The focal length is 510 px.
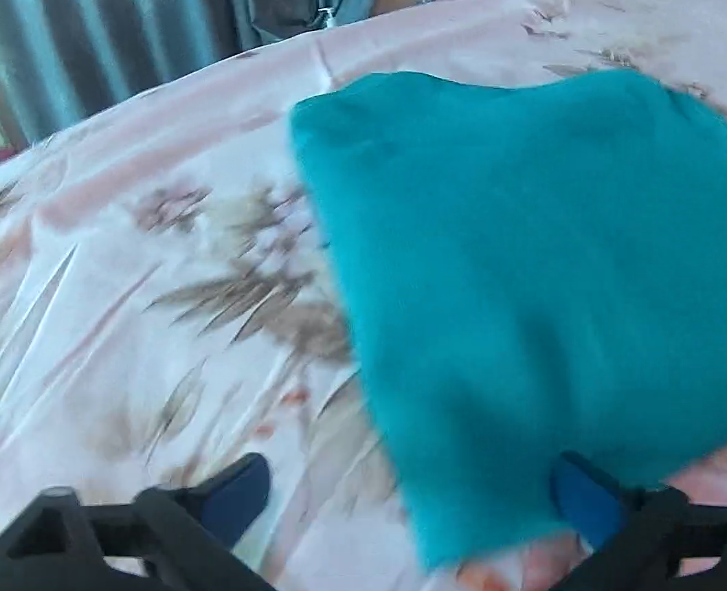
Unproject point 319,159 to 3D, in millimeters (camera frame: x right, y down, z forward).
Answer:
(-27, -82, 300)

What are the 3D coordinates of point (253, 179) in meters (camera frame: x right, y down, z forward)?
(-0.069, -0.073, 0.309)

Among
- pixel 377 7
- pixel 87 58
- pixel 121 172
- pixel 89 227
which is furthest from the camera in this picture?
pixel 377 7

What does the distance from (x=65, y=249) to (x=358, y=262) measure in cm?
20.7

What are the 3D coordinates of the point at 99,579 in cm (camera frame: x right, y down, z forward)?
(-4.0, 4.0, 5.8)

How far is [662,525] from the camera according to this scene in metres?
0.073

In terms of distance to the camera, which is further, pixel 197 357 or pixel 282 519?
pixel 197 357

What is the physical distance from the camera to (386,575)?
14.0 centimetres

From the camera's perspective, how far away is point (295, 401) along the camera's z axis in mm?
197

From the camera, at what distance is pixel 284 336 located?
0.730 feet

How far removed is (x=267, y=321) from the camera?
0.752ft

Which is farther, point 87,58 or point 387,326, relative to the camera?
point 87,58

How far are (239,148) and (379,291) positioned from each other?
18.7cm

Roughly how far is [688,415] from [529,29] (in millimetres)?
443

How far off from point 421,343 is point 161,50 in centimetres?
155.8

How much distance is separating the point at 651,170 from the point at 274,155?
23.2 cm

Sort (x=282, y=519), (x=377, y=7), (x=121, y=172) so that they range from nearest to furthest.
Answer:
(x=282, y=519), (x=121, y=172), (x=377, y=7)

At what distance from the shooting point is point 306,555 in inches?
5.90

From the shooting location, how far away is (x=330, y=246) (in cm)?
25.1

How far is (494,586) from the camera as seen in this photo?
0.129 meters

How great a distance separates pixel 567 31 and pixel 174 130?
1.275 ft

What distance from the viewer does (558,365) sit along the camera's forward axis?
6.81 inches

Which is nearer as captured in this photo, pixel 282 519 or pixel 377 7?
pixel 282 519
